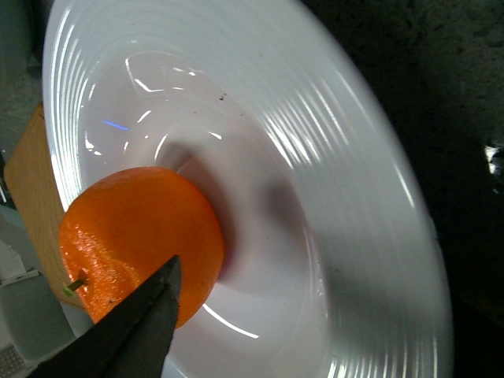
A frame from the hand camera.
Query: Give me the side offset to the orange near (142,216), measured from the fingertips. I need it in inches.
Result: 1.9 inches left
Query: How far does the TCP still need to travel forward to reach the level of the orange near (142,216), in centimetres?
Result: 2.2 centimetres
